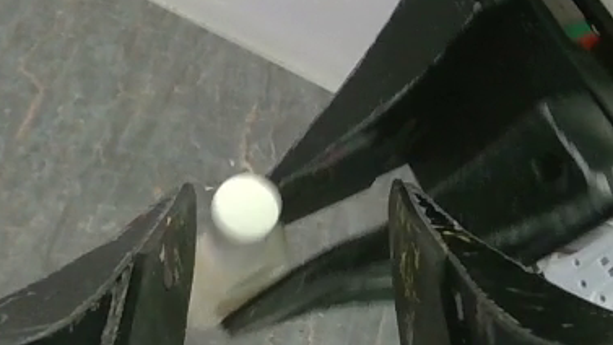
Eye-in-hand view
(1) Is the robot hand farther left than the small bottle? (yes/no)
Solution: No
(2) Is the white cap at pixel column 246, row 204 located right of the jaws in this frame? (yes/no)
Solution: No
